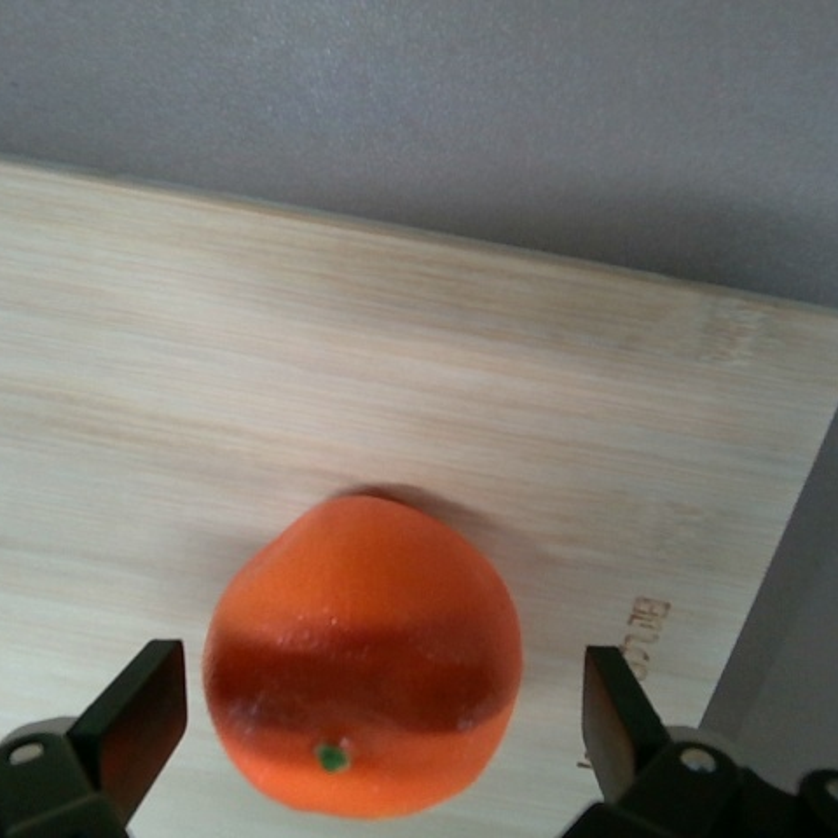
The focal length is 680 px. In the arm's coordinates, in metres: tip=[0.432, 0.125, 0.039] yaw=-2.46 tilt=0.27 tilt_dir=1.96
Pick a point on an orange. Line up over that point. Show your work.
Orange: pixel (365, 659)
Spot straight below the gripper: (385, 682)
Gap right in the picture ≈ 0.000 m
Gap up in the picture ≈ 0.023 m
Picture right, in the arm's axes = (cos(yaw), sin(yaw)) = (cos(-2.46), sin(-2.46)) = (-0.777, -0.630)
Picture up, in the arm's axes = (-sin(yaw), cos(yaw)) = (0.630, -0.777)
Move = gap right × picture right + gap up × picture up = 0.000 × (-0.777, -0.630) + 0.023 × (0.630, -0.777) = (0.014, -0.018) m
New position = tip + move = (0.432, 0.125) + (0.014, -0.018) = (0.446, 0.107) m
Distance to move = √(0.014² + (-0.018)²) = 0.023 m
Lined up before moving (within 0.02 m)? 0.023 ≥ 0.02, so no
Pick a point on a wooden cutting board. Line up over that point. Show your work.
Wooden cutting board: pixel (121, 376)
Spot straight below the gripper: (385, 682)
Gap right in the picture ≈ -0.070 m
Gap up in the picture ≈ 0.069 m
Picture right, in the arm's axes = (cos(yaw), sin(yaw)) = (cos(-2.46), sin(-2.46)) = (-0.777, -0.630)
Picture up, in the arm's axes = (-sin(yaw), cos(yaw)) = (0.630, -0.777)
Move = gap right × picture right + gap up × picture up = -0.070 × (-0.777, -0.630) + 0.069 × (0.630, -0.777) = (0.098, -0.010) m
New position = tip + move = (0.432, 0.125) + (0.098, -0.010) = (0.530, 0.115) m
Distance to move = √(0.098² + (-0.010)²) = 0.099 m
Lined up before moving (within 0.02 m)? 0.099 ≥ 0.02, so no
